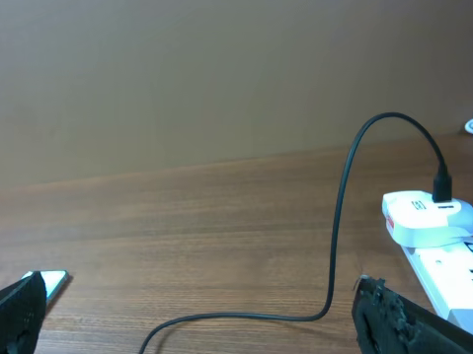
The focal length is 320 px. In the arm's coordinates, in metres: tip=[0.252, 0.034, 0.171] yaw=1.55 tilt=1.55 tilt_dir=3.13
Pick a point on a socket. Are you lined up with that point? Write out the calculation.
Socket: pixel (450, 265)
Spot straight below the gripper: below the picture
Offset right in the picture: about 0.187 m
Offset up in the picture: about 0.144 m
Picture right, in the arm's axes = (cos(yaw), sin(yaw)) = (cos(1.55), sin(1.55)) = (0.021, 1.000)
Picture up, in the arm's axes = (-sin(yaw), cos(yaw)) = (-1.000, 0.021)
Move = offset right * picture right + offset up * picture up = 0.187 * (0.021, 1.000) + 0.144 * (-1.000, 0.021) = (-0.140, 0.190) m
Target = tip + move = (0.252, 0.034) + (-0.140, 0.190) = (0.112, 0.224) m
Length of the move = sqrt((-0.140)^2 + 0.190^2) = 0.236 m
Lined up (within 0.02 m)? 0.236 >= 0.02, so no
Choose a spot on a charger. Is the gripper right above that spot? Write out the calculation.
Charger: pixel (431, 220)
Spot straight below the gripper: below the picture
Offset right in the picture: about 0.185 m
Offset up in the picture: about 0.173 m
Picture right, in the arm's axes = (cos(yaw), sin(yaw)) = (cos(1.55), sin(1.55)) = (0.021, 1.000)
Picture up, in the arm's axes = (-sin(yaw), cos(yaw)) = (-1.000, 0.021)
Move = offset right * picture right + offset up * picture up = 0.185 * (0.021, 1.000) + 0.173 * (-1.000, 0.021) = (-0.169, 0.189) m
Target = tip + move = (0.252, 0.034) + (-0.169, 0.189) = (0.083, 0.223) m
Length of the move = sqrt((-0.169)^2 + 0.189^2) = 0.254 m
Lined up (within 0.02 m)? 0.254 >= 0.02, so no
